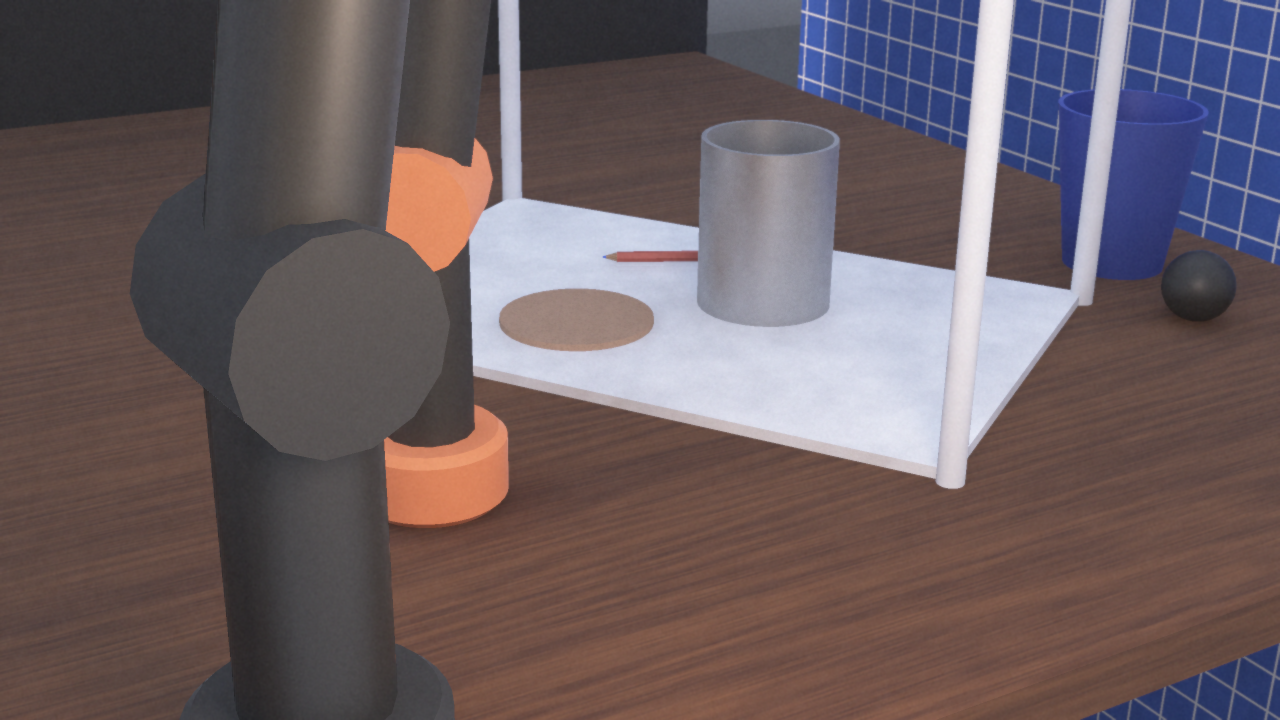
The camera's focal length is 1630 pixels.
(1) Of the two, the mug at x=766, y=222 and the spot at pixel x=246, y=235, which one is farther back?
Solution: the mug at x=766, y=222
(2) Of the two, the coaster at x=576, y=319 and the spot at pixel x=481, y=231, which one is farther back?
Solution: the spot at pixel x=481, y=231
(3) Of the two, the pencil at x=653, y=256 and the spot at pixel x=405, y=558, which one is farther back?
Solution: the pencil at x=653, y=256
(4) Of the two, the spot at pixel x=223, y=499 and the cup at x=1132, y=179, which one is farther back?
Solution: the cup at x=1132, y=179
(5) Of the two, the spot at pixel x=784, y=274 and the spot at pixel x=583, y=608, which one is farther back?
Solution: the spot at pixel x=784, y=274
(6) How far away from the viewer does the spot at pixel x=702, y=296 sit, in centimetres? Roughly is fine.
Solution: 97 cm
